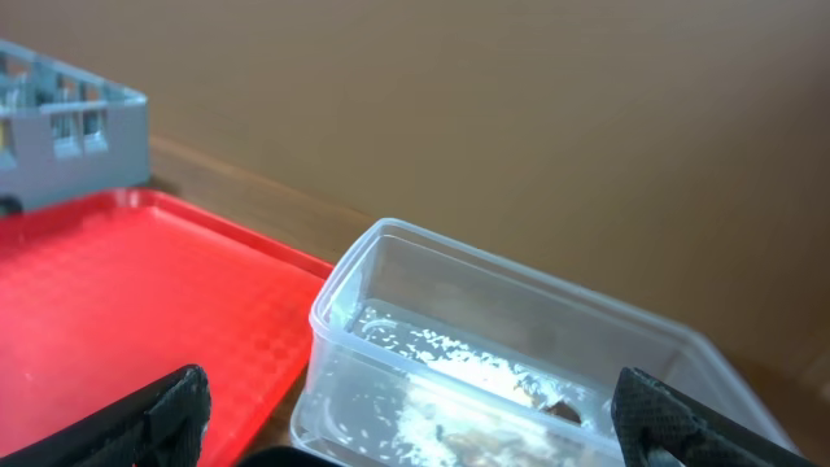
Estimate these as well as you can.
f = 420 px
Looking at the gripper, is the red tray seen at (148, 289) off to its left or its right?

left

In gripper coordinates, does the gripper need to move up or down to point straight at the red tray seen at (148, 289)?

down

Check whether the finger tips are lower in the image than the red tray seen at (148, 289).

yes

